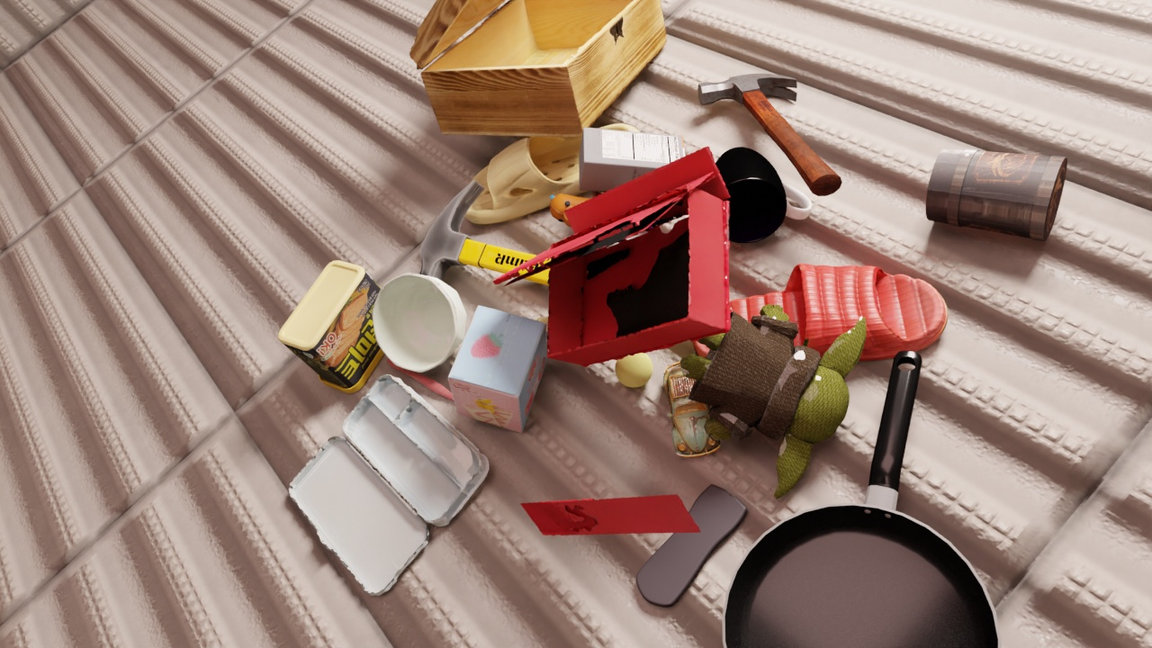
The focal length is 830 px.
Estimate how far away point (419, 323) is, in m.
0.959
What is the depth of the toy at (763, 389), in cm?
76.4
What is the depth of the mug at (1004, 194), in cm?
82.3
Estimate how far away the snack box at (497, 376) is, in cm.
88.4
